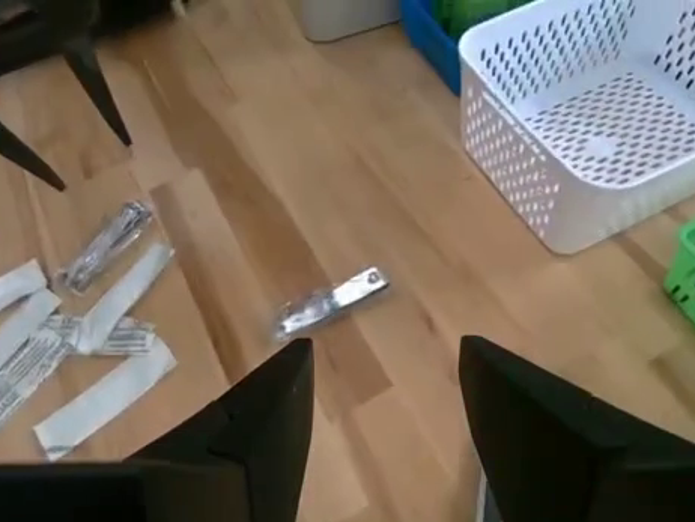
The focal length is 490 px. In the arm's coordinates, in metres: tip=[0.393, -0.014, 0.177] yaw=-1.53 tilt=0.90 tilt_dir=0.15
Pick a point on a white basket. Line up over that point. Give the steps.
White basket: pixel (631, 95)
Going straight down, the gripper lands at: (416, 476)
Gap right in the picture ≈ 0.187 m
Gap up in the picture ≈ 0.272 m
Picture right, in the arm's axes = (cos(yaw), sin(yaw)) = (cos(-1.53), sin(-1.53)) = (0.041, -0.999)
Picture up, in the arm's axes = (-sin(yaw), cos(yaw)) = (0.999, 0.041)
Move = gap right * picture right + gap up * picture up = 0.187 * (0.041, -0.999) + 0.272 * (0.999, 0.041) = (0.279, -0.176) m
Goal = tip + move = (0.393, -0.014) + (0.279, -0.176) = (0.672, -0.190) m
Distance to move = sqrt(0.279^2 + (-0.176)^2) = 0.330 m
Lined up already (within 0.02 m)? 0.330 >= 0.02, so no
